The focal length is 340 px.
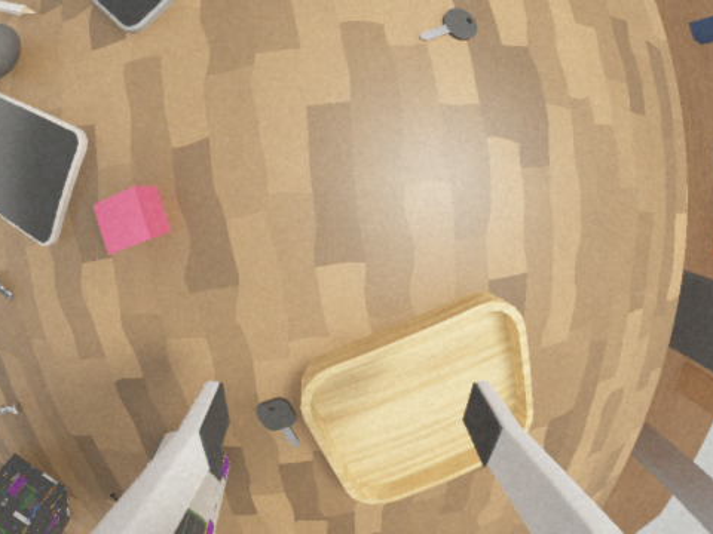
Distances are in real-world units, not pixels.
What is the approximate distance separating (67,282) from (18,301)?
5.7cm

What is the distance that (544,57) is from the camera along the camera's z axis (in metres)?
0.17

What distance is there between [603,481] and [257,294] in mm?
460

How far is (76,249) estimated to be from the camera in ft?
0.51

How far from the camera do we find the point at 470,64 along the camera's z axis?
0.17 m

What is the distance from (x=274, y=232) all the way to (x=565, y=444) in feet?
1.03

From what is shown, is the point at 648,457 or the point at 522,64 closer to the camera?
the point at 522,64

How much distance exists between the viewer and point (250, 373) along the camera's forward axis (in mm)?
189

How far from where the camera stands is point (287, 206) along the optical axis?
171 mm

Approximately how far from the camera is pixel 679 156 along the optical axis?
0.676ft

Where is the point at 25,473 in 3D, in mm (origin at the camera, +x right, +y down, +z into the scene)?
(-305, 200, 170)

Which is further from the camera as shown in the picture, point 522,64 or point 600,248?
point 600,248

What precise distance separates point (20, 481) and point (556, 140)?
51.7 centimetres

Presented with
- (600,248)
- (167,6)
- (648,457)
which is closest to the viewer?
(167,6)

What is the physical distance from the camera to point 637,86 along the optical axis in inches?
7.30

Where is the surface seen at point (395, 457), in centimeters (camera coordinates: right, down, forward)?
(3.0, 13.4, 21.7)

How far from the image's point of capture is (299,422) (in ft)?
0.66
